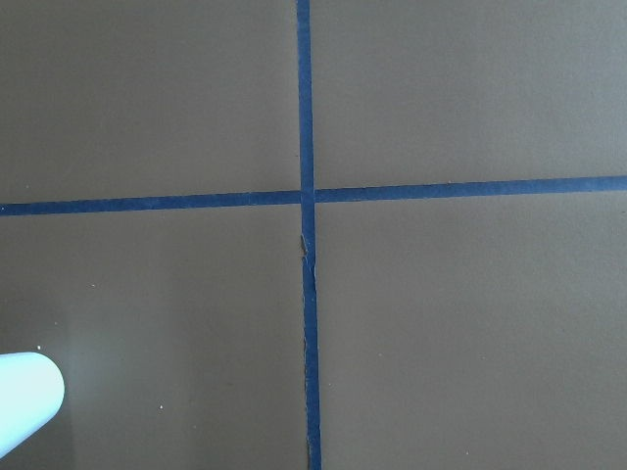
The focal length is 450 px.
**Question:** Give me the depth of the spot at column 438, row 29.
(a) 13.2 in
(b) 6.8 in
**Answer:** a

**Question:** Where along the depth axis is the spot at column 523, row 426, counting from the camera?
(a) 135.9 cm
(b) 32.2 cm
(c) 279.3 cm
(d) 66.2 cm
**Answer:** b

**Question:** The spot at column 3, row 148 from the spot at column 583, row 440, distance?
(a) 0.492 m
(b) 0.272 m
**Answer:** a

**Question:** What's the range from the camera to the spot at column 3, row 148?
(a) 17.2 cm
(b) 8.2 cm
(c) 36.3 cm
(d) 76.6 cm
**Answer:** c

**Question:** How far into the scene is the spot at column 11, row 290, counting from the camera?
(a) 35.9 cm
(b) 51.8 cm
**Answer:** a

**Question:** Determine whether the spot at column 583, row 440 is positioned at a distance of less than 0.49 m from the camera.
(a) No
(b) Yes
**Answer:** b

